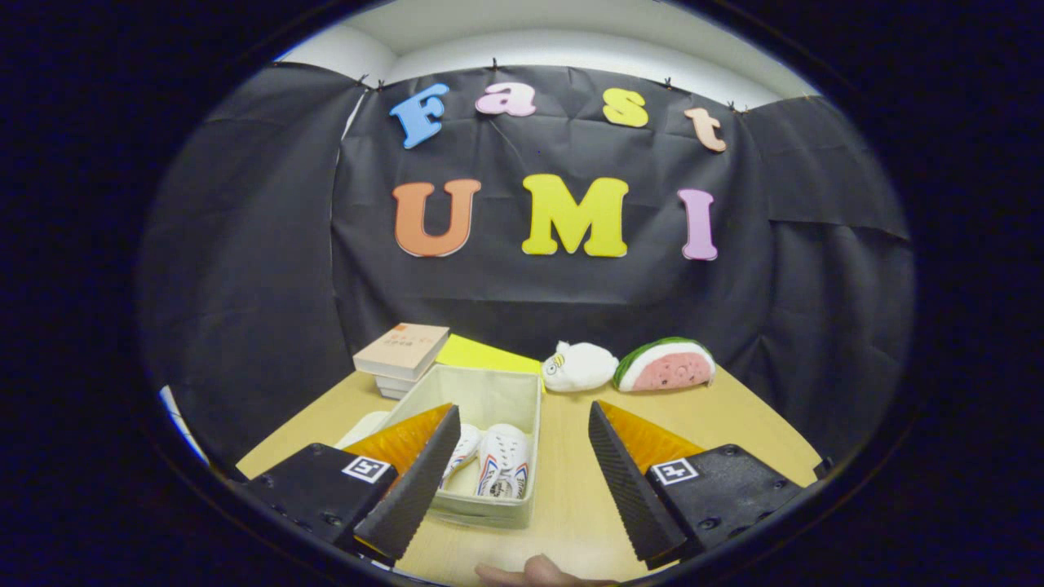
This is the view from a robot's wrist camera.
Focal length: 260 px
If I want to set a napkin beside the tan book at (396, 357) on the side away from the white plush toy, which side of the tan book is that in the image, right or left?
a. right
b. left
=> b
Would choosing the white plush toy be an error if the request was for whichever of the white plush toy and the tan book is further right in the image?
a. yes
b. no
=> b
